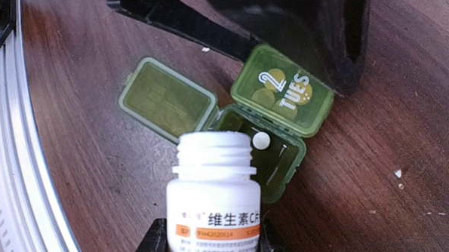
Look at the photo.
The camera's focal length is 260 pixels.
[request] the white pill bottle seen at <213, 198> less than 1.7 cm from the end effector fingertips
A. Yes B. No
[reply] B. No
